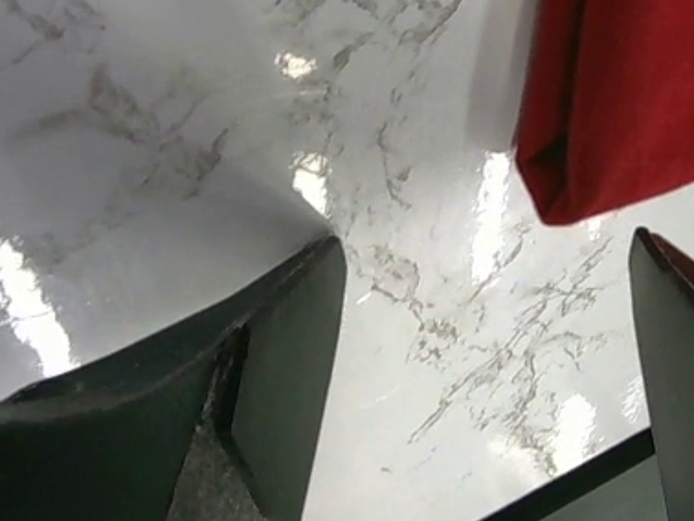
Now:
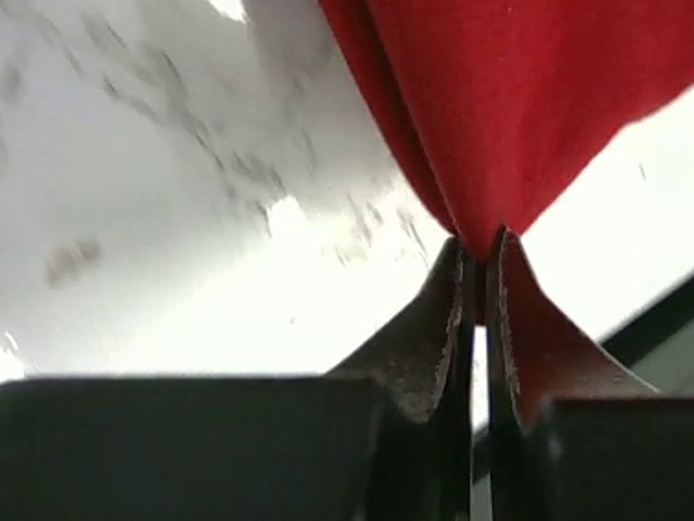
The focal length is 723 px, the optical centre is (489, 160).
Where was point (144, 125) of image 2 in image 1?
[387, 306]
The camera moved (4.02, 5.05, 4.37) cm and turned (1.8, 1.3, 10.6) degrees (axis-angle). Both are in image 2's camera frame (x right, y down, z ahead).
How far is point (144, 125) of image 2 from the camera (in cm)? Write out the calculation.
Same point in image 1: (387, 306)
Lens distortion: small
Without the rotation = (387, 306) rotated by (-1.8, -1.3, -10.6) degrees = (401, 348)
Disparity in x = 401 − 144 = 257 px
Pixels from centre = 401 − 489 = -88 px
Depth = (focal length × move right − pixels from centre × move ahead) / disparity = (723 × 4.02 − (-88) × 4.37) / 257 = (2906.46 − (-384.56)) / 257 = 3291.02 / 257 = 12.8 cm
